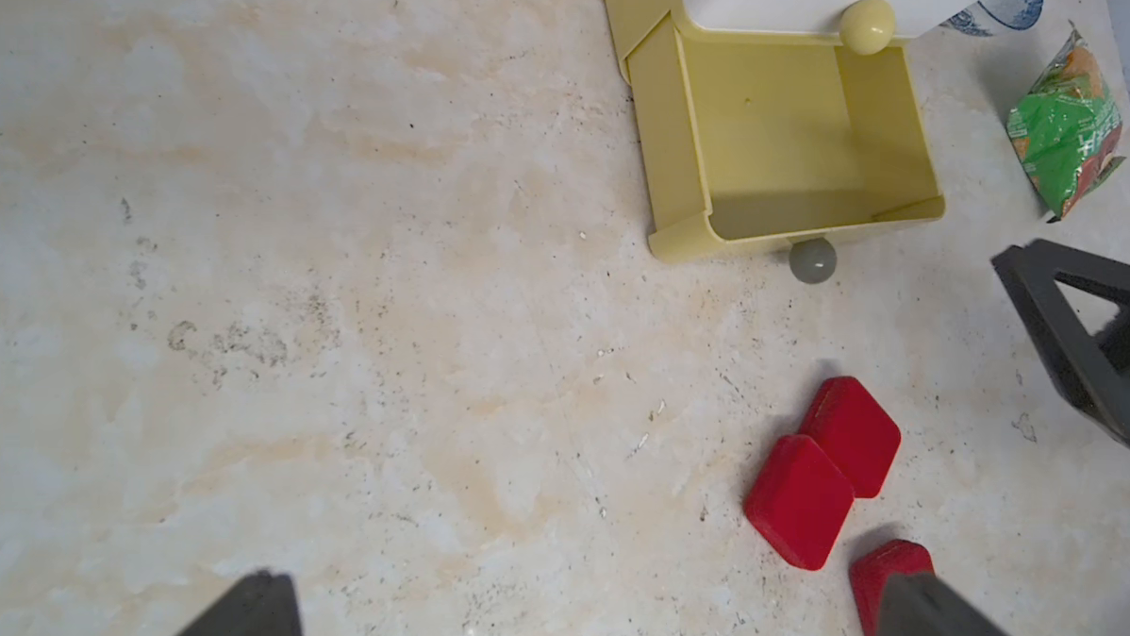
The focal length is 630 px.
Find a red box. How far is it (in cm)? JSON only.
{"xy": [803, 495], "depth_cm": 36.5}
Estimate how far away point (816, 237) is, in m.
0.39
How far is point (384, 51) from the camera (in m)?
0.34
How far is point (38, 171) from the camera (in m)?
0.26
